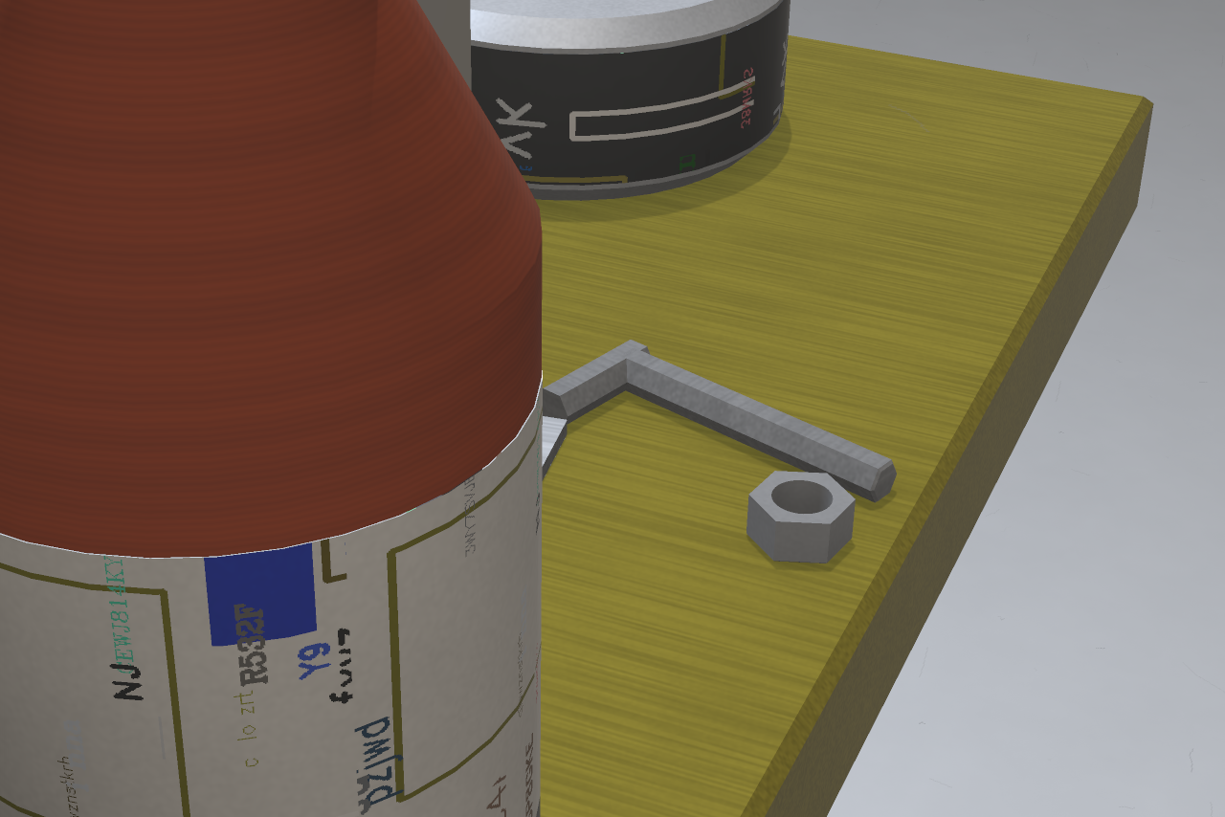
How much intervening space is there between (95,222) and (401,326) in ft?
0.07

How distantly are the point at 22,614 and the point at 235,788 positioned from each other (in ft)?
0.07

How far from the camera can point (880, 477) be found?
0.31 m

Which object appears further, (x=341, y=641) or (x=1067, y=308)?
(x=1067, y=308)

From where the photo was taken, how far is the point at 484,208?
164 millimetres

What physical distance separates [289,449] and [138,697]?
0.03 meters

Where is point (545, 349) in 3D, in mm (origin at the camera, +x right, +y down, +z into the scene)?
(-11, -9, 351)

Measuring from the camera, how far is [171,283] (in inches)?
5.90

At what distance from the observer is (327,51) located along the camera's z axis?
0.15m

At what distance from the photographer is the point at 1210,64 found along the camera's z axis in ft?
6.83

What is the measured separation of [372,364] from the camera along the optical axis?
0.508 ft

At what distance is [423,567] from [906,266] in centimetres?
22.5

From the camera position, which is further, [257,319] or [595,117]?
[595,117]

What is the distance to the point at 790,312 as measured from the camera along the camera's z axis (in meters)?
0.36

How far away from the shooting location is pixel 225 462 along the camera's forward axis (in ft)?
0.50

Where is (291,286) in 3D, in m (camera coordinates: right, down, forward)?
(-0.022, -0.009, 0.152)

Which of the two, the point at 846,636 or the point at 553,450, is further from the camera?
the point at 553,450

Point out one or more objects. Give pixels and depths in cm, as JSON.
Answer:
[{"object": "hex key", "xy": [719, 416], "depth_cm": 32.7}]
